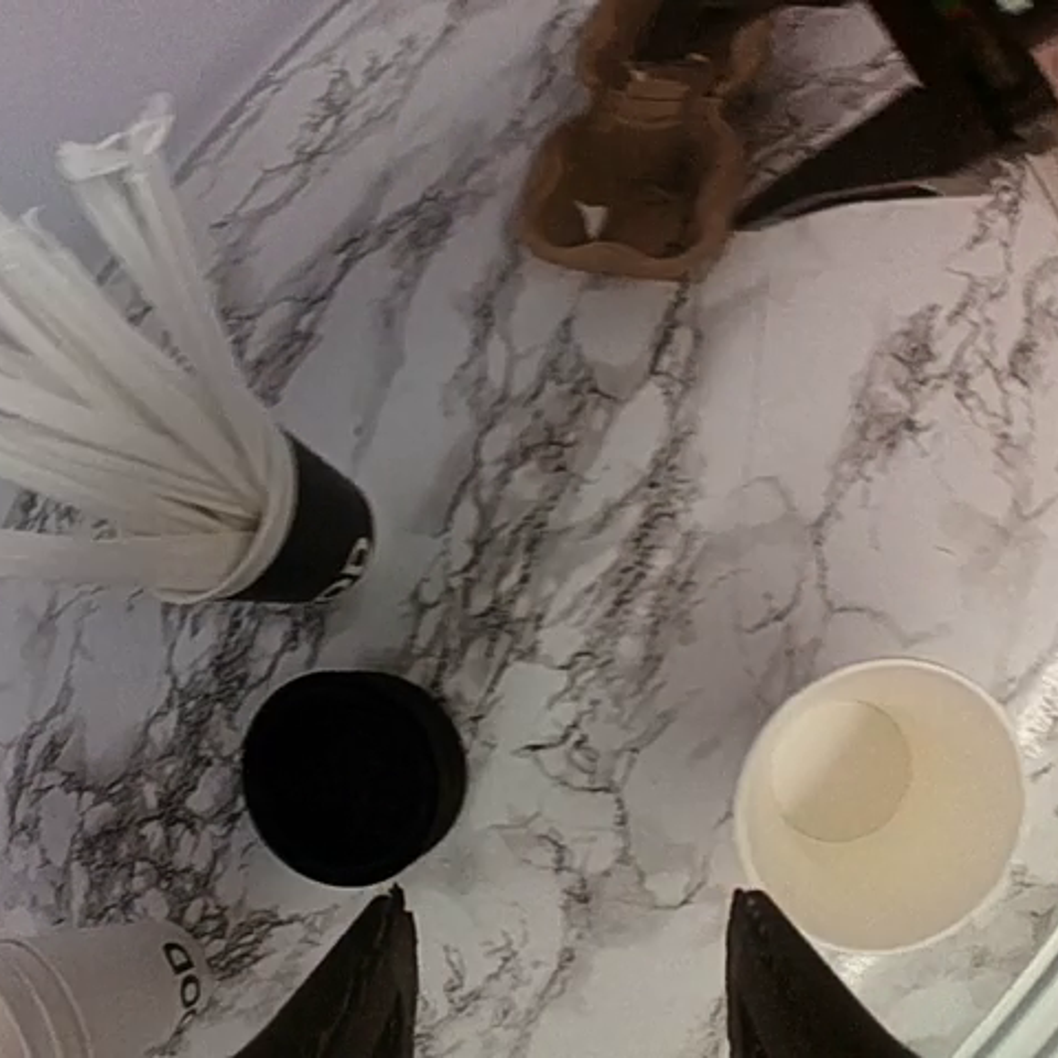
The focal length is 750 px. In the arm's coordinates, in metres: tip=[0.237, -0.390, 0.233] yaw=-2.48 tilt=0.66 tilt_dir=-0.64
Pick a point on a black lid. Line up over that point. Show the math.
Black lid: pixel (355, 759)
Where the gripper would land: (680, 769)
Error right in the picture ≈ -0.134 m
Error up in the picture ≈ 0.005 m
Picture right, in the arm's axes = (cos(yaw), sin(yaw)) = (cos(-2.48), sin(-2.48)) = (-0.789, -0.614)
Picture up, in the arm's axes = (-sin(yaw), cos(yaw)) = (0.614, -0.789)
Move = error right * picture right + error up * picture up = -0.134 * (-0.789, -0.614) + 0.005 * (0.614, -0.789) = (0.109, 0.078) m
Target = tip + move = (0.237, -0.390) + (0.109, 0.078) = (0.346, -0.312) m
Length of the move = sqrt(0.109^2 + 0.078^2) = 0.134 m
Already lined up (within 0.02 m)? 0.134 >= 0.02, so no
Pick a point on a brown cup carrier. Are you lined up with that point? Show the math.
Brown cup carrier: pixel (633, 186)
Where the gripper would land: (680, 769)
Error right in the picture ≈ -0.007 m
Error up in the picture ≈ 0.292 m
Picture right, in the arm's axes = (cos(yaw), sin(yaw)) = (cos(-2.48), sin(-2.48)) = (-0.789, -0.614)
Picture up, in the arm's axes = (-sin(yaw), cos(yaw)) = (0.614, -0.789)
Move = error right * picture right + error up * picture up = -0.007 * (-0.789, -0.614) + 0.292 * (0.614, -0.789) = (0.185, -0.226) m
Target = tip + move = (0.237, -0.390) + (0.185, -0.226) = (0.422, -0.616) m
Length of the move = sqrt(0.185^2 + (-0.226)^2) = 0.292 m
Lined up (within 0.02 m)? 0.292 >= 0.02, so no
